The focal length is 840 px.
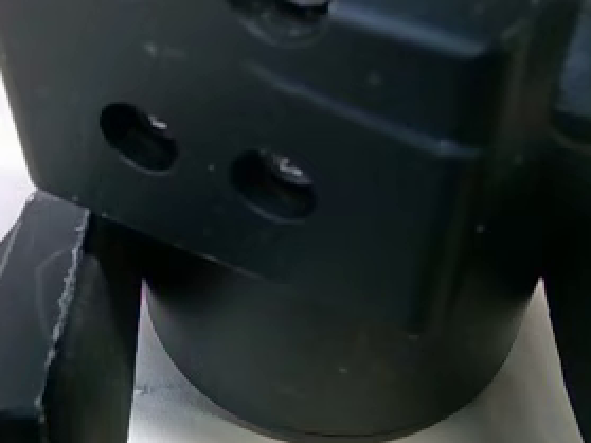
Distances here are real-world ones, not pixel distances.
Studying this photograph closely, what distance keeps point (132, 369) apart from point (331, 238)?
0.03 metres

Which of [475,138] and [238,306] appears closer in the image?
[475,138]

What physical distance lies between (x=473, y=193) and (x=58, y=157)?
3.0 cm

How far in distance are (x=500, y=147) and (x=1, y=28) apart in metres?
0.04

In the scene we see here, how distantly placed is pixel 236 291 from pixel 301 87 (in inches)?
1.02

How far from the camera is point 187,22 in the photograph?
0.169 ft

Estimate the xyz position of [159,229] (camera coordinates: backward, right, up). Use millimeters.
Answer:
(-63, -10, -1)

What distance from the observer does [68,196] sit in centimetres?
6.4

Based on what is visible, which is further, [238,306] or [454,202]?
[238,306]

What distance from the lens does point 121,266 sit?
7.7 cm

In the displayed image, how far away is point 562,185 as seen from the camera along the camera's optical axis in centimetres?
6.2

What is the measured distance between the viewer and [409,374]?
7.7cm

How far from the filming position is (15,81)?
0.06 m

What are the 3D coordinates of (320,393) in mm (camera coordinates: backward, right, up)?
(-80, 2, -16)

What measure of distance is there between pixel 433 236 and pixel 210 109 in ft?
0.05

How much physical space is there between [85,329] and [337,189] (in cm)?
2.6

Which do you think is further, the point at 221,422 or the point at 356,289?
the point at 221,422

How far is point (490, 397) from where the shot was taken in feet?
0.32

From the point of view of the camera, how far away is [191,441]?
0.09m

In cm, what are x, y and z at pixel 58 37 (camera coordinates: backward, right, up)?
(-5.6, -1.6, 1.3)

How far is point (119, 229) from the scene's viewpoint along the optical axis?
7.6cm
